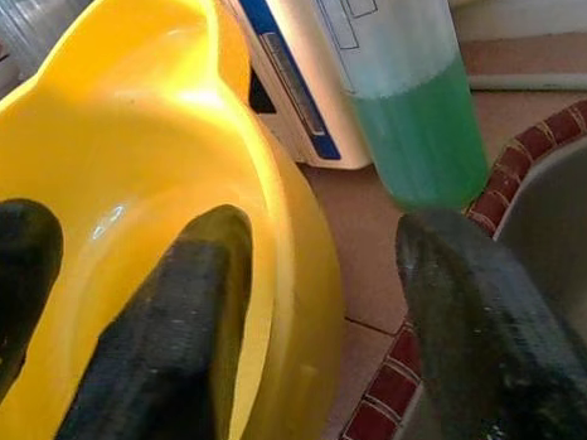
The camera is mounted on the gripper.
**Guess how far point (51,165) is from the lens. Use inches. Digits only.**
6.0

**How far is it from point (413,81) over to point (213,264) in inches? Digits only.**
7.2

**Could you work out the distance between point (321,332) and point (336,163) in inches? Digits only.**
9.3

